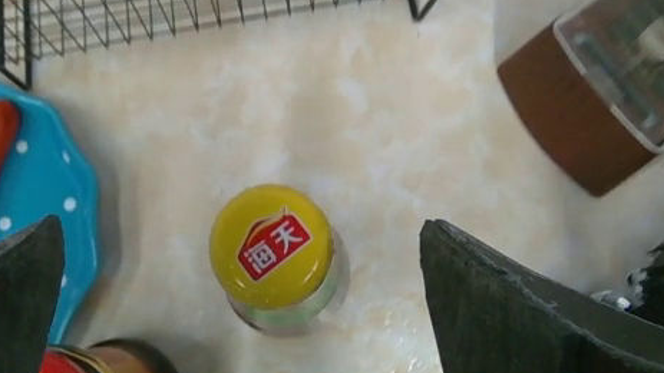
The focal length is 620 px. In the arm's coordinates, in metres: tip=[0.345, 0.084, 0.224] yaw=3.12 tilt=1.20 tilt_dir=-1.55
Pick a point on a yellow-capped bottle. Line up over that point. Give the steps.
Yellow-capped bottle: pixel (271, 246)
Going straight down, the gripper lands at: (247, 242)
Gap right in the picture ≈ 0.006 m
Gap up in the picture ≈ -0.001 m
Picture right, in the arm's axes = (cos(yaw), sin(yaw)) = (cos(3.12), sin(3.12)) = (-1.000, 0.022)
Picture up, in the arm's axes = (-sin(yaw), cos(yaw)) = (-0.022, -1.000)
Move = gap right × picture right + gap up × picture up = 0.006 × (-1.000, 0.022) + (-0.001) × (-0.022, -1.000) = (-0.006, 0.001) m
Goal = tip + move = (0.345, 0.084) + (-0.006, 0.001) = (0.339, 0.085) m
Length of the move = √((-0.006)² + 0.001²) = 0.006 m
Lined up before the move (within 0.02 m)? 0.006 < 0.02, so yes
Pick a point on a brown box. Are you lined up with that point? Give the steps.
Brown box: pixel (653, 27)
Going straight down, the gripper lands at: (247, 242)
Gap right in the picture ≈ 0.162 m
Gap up in the picture ≈ 0.103 m
Picture right, in the arm's axes = (cos(yaw), sin(yaw)) = (cos(3.12), sin(3.12)) = (-1.000, 0.022)
Picture up, in the arm's axes = (-sin(yaw), cos(yaw)) = (-0.022, -1.000)
Move = gap right × picture right + gap up × picture up = 0.162 × (-1.000, 0.022) + 0.103 × (-0.022, -1.000) = (-0.164, -0.099) m
Goal = tip + move = (0.345, 0.084) + (-0.164, -0.099) = (0.181, -0.015) m
Length of the move = √((-0.164)² + (-0.099)²) = 0.192 m
Lined up (within 0.02 m)? 0.192 ≥ 0.02, so no
